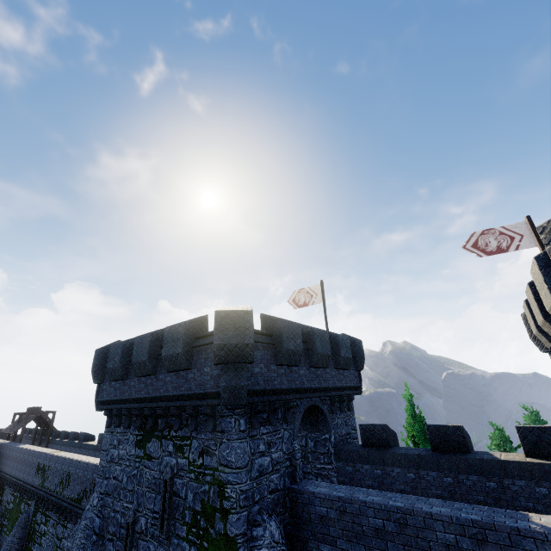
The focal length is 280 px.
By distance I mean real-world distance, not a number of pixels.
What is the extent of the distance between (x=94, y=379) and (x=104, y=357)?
1154 mm

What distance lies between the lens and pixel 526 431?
32.2ft

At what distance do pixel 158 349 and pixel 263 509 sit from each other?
288 inches

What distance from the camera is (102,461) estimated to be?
44.8 feet

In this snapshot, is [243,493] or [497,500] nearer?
[243,493]

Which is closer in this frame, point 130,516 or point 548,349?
point 130,516

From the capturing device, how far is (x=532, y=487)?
8953mm

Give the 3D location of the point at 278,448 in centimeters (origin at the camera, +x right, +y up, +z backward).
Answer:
(11, -658, -1045)

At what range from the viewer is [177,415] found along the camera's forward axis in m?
10.7

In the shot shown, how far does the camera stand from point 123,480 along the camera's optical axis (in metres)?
12.1

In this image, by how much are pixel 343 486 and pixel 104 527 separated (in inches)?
421

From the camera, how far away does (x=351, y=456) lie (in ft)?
41.2

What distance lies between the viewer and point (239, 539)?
323 inches

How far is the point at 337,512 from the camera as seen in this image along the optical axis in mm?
9031

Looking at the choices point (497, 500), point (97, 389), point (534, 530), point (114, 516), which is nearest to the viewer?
point (534, 530)

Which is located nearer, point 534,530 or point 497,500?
point 534,530

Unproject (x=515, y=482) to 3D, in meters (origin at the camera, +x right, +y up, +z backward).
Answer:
(8.02, -6.93, -9.22)

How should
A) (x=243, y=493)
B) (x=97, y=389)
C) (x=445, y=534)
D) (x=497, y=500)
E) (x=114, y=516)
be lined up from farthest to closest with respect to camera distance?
1. (x=97, y=389)
2. (x=114, y=516)
3. (x=497, y=500)
4. (x=243, y=493)
5. (x=445, y=534)

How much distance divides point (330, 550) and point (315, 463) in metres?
4.62

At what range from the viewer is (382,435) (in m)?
12.6

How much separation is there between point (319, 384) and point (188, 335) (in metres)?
6.61

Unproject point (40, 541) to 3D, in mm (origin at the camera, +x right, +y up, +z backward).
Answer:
(-18548, -21067, -21781)

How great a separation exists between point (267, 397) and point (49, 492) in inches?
980
